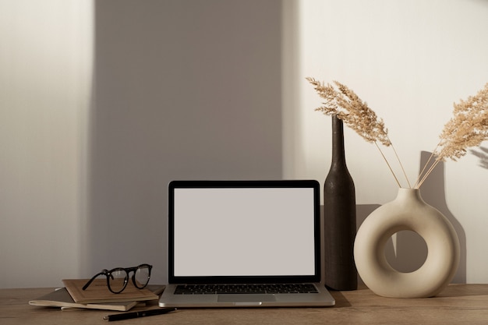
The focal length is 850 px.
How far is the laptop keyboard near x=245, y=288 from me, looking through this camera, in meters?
About 1.688 m.
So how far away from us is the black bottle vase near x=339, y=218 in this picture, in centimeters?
Close to 173.9 cm.
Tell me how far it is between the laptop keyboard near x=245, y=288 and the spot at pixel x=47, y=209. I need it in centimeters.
48.2 cm
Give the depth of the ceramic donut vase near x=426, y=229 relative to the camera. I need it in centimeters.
Approximately 169.2 cm.
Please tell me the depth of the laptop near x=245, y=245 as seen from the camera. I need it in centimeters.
It's about 173.8 cm away.
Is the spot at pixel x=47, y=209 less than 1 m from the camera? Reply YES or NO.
NO
